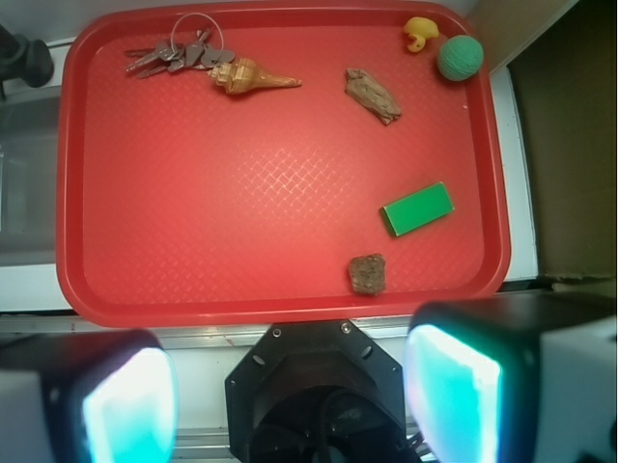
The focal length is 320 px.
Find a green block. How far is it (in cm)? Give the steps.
Location: (417, 209)
Edges: (386, 223), (448, 195)
Apparent size = √((448 − 386)² + (223 − 195)²) = 68 px
Real size ≈ 6.2 cm
Depth = focal length × real size / apparent size = 320 × 6.2 / 68 = 29.2 cm
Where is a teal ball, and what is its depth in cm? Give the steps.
Location: (460, 55)
Edges: (437, 58), (483, 58)
Apparent size = 483 − 437 = 46 px
Real size ≈ 4.1 cm
Depth = focal length × real size / apparent size = 320 × 4.1 / 46 = 28.5 cm
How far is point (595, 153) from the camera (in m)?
0.233
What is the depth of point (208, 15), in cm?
29.0
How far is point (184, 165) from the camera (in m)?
0.287
